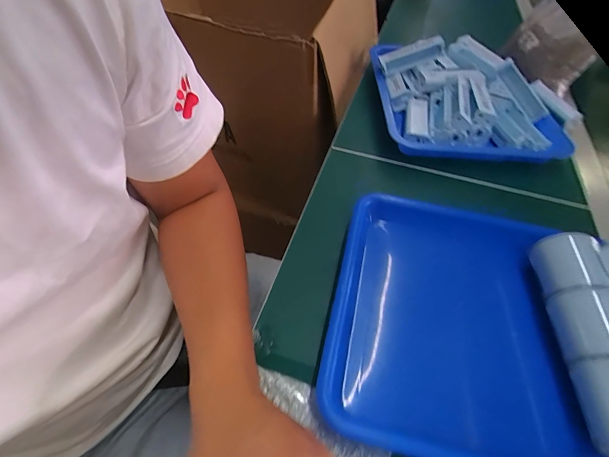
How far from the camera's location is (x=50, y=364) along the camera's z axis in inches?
9.56

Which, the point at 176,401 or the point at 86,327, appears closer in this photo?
the point at 86,327

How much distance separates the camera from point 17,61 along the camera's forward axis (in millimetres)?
160

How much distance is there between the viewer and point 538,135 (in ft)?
1.54

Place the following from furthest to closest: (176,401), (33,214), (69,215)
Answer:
(176,401), (69,215), (33,214)

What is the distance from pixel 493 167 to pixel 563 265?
18.6 cm

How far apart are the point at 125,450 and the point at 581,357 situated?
440mm

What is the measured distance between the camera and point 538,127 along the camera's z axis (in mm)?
482

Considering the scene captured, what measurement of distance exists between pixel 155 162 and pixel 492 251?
0.34 m

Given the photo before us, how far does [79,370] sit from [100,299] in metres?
0.06

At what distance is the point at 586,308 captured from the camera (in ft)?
0.93

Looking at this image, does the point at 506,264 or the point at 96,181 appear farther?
the point at 506,264

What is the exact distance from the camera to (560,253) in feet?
1.03

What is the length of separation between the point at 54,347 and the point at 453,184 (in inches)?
18.67

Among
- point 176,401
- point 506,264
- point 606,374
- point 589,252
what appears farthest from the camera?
point 176,401

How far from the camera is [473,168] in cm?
44.8

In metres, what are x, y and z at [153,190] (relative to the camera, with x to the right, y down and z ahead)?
(-0.150, -0.038, 0.327)

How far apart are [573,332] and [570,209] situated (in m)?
0.23

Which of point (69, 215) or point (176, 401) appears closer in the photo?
point (69, 215)

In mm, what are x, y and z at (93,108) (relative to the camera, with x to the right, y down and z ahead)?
(-128, -73, 201)

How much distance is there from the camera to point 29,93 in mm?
168

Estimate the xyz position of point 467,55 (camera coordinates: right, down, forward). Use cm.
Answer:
(30.1, -31.8, 60.7)

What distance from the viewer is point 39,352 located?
0.24 metres
